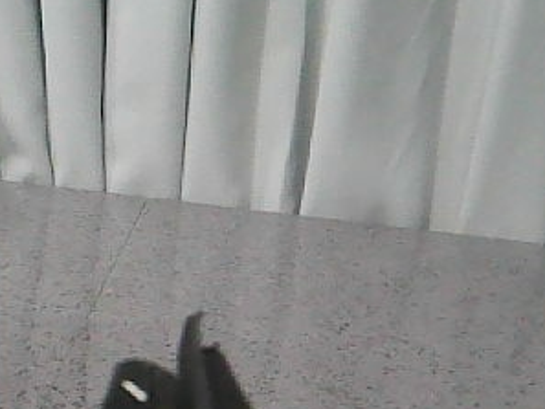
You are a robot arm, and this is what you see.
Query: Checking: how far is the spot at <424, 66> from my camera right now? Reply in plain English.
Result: The distance from the camera to the spot at <424, 66> is 79.0 cm.
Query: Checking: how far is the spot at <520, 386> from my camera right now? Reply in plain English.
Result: The distance from the camera to the spot at <520, 386> is 57.8 cm.
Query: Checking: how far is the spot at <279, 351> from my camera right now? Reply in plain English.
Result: The distance from the camera to the spot at <279, 351> is 57.8 cm.
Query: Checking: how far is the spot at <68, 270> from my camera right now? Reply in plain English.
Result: The distance from the camera to the spot at <68, 270> is 65.2 cm.
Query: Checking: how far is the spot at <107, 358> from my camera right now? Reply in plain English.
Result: The distance from the camera to the spot at <107, 358> is 54.1 cm.
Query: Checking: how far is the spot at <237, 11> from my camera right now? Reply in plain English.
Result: The distance from the camera to the spot at <237, 11> is 76.7 cm.
